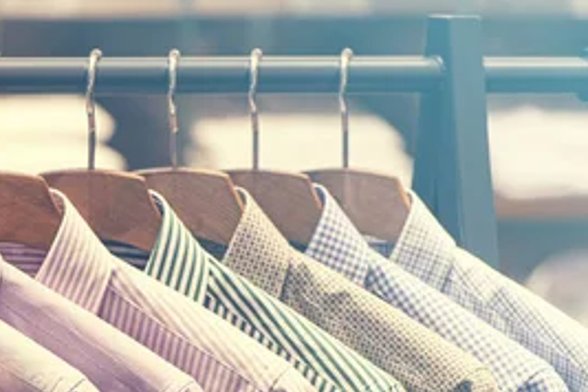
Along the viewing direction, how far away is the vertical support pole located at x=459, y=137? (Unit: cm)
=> 178.3 centimeters
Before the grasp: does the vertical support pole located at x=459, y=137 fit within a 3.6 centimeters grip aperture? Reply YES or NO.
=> NO
